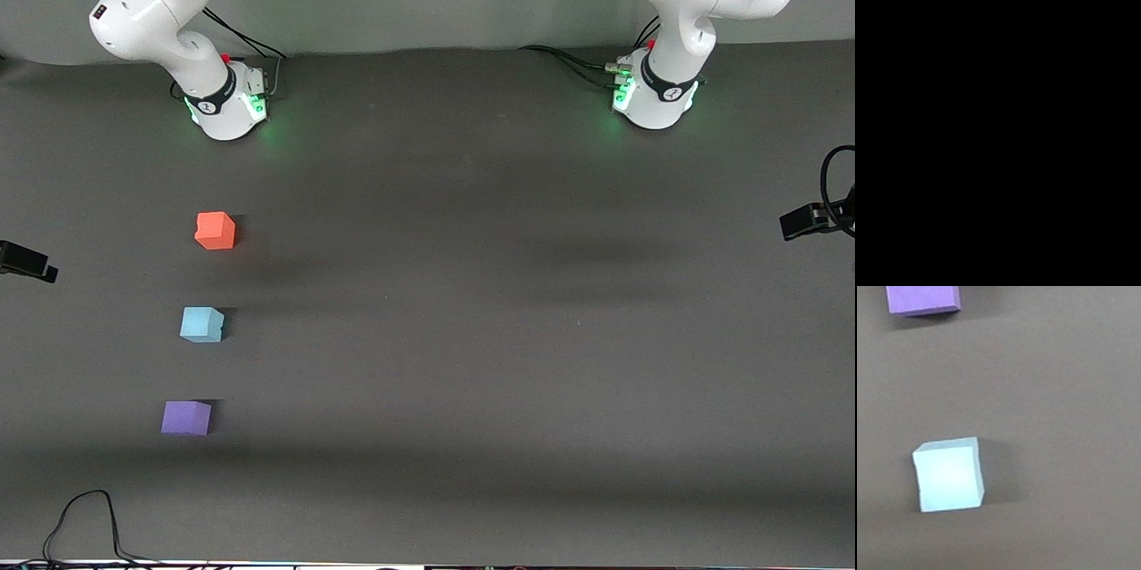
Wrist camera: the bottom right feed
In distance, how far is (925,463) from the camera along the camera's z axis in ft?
1.641

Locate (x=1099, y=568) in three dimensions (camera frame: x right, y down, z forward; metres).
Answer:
(0.113, 0.158, 0.575)

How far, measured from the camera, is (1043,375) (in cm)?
54.6

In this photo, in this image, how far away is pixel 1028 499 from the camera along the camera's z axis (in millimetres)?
566

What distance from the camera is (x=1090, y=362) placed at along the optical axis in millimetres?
543

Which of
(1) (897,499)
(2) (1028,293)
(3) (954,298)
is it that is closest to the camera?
(3) (954,298)

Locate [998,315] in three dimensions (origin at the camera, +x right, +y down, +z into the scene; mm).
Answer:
(-1, -115, 539)

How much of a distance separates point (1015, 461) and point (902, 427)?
128 millimetres

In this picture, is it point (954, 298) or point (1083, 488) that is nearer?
point (954, 298)

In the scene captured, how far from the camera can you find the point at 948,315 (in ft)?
1.771

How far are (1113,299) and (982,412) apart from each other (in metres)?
0.178

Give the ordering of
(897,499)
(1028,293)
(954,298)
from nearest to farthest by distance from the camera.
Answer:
(954,298)
(1028,293)
(897,499)

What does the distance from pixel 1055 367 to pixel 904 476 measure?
0.203 meters

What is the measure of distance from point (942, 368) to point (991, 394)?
0.058 m

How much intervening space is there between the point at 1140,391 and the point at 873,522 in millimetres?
326

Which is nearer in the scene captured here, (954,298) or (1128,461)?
(954,298)

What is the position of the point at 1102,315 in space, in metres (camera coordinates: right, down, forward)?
(0.105, -0.114, 0.536)

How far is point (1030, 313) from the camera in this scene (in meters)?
0.538

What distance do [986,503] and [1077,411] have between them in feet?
0.464

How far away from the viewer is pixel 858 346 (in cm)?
54.7

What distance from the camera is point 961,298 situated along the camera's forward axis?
1.762 ft

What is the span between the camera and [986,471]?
56.3 centimetres
